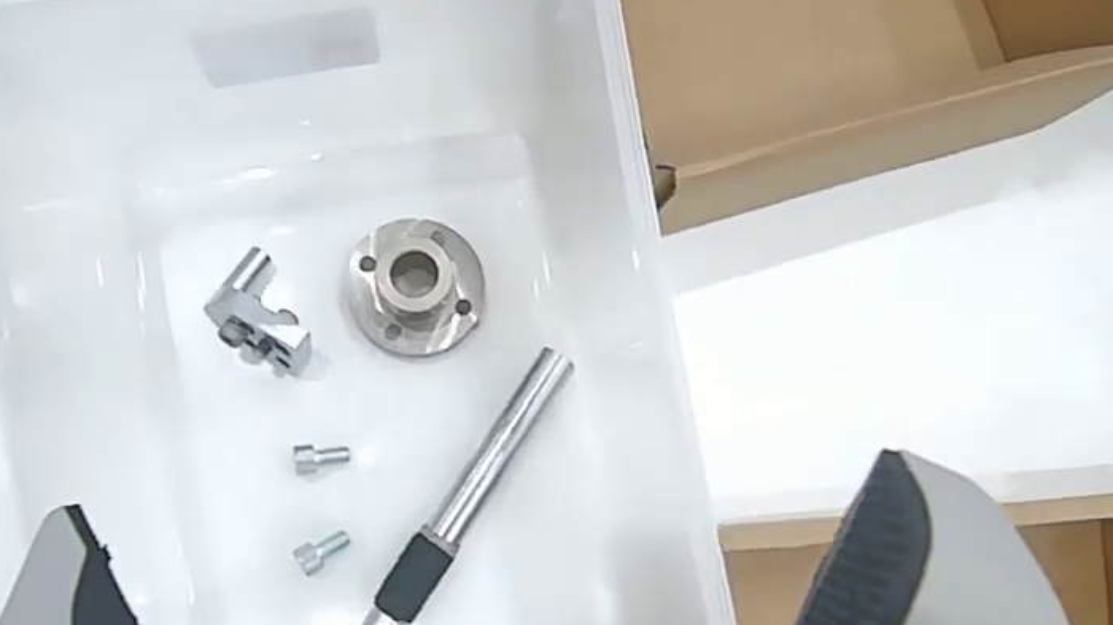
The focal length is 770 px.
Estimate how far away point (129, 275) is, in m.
0.307
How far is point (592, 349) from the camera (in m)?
0.318
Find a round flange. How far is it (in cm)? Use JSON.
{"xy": [411, 280], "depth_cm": 31.7}
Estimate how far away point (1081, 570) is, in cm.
32.2
